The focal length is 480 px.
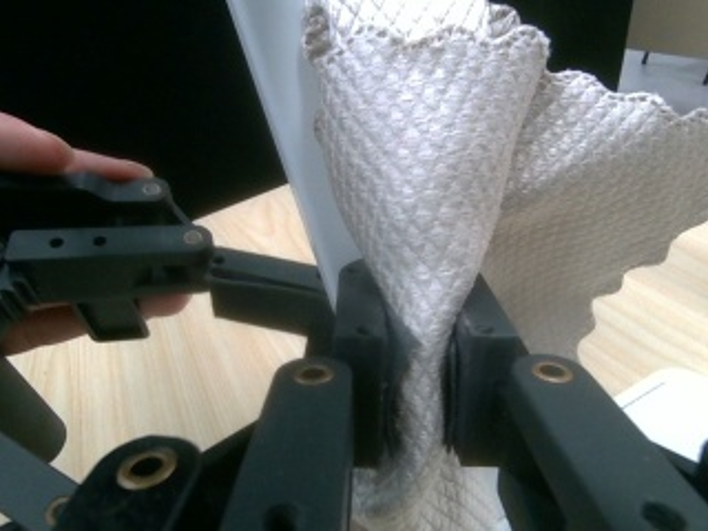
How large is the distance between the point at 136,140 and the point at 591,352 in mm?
684

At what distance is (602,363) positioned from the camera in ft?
0.790

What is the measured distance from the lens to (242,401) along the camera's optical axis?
266 mm

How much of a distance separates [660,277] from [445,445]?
0.259 meters

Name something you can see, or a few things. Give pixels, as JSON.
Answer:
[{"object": "white lamp stem", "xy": [275, 109]}]

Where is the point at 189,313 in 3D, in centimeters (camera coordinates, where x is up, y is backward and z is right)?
(-3.3, -33.9, -11.5)

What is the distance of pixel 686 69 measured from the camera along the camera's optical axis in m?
2.254

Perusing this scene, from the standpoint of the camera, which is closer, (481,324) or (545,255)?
(481,324)

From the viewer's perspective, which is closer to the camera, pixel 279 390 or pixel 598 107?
pixel 279 390

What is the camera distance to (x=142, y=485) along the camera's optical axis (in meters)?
0.053

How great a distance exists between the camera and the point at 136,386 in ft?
0.956

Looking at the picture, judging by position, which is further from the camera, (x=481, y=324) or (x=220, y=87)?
(x=220, y=87)

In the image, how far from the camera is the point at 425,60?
0.260 feet

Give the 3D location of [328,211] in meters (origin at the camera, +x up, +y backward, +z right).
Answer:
(0.011, -0.097, -0.005)

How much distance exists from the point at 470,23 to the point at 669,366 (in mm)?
222

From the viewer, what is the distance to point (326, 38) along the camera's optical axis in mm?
83

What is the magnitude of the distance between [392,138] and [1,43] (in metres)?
0.725

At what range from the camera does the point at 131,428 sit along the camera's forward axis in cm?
26.5
